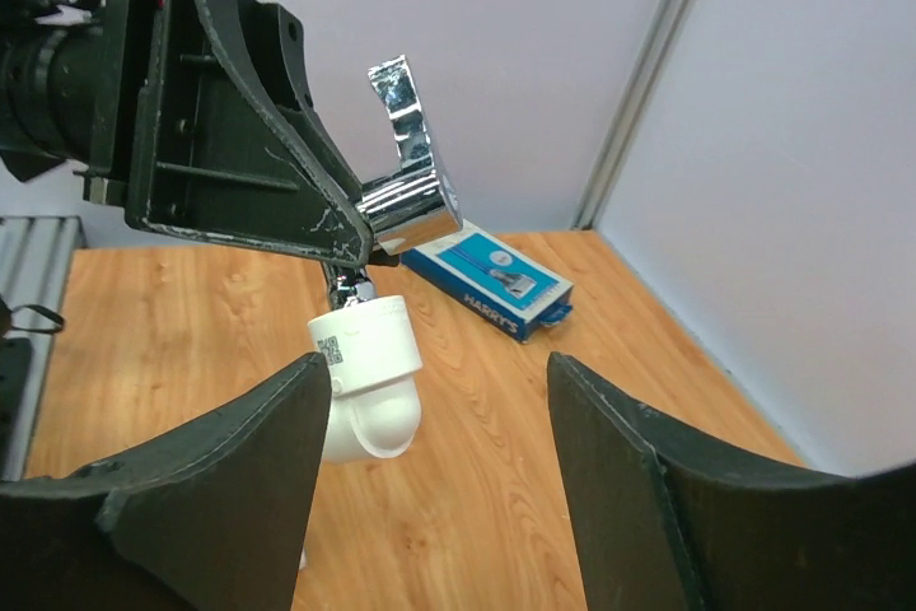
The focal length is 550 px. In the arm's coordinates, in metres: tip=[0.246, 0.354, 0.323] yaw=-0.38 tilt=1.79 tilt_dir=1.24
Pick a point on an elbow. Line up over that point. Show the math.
Elbow: at (368, 382)
Where the gripper would land: below the picture
Error right in the picture ≈ -0.013 m
Error up in the picture ≈ 0.025 m
Picture right, in the arm's axes = (cos(yaw), sin(yaw)) = (cos(-0.38), sin(-0.38)) = (0.929, -0.371)
Picture up, in the arm's axes = (-sin(yaw), cos(yaw)) = (0.371, 0.929)
Move = error right × picture right + error up × picture up = -0.013 × (0.929, -0.371) + 0.025 × (0.371, 0.929) = (-0.003, 0.028) m
New position = tip + move = (0.246, 0.354) + (-0.003, 0.028) = (0.243, 0.382) m
Length of the move = √((-0.003)² + 0.028²) = 0.028 m
Lined up to begin with (within 0.02 m)? 0.028 ≥ 0.02, so no
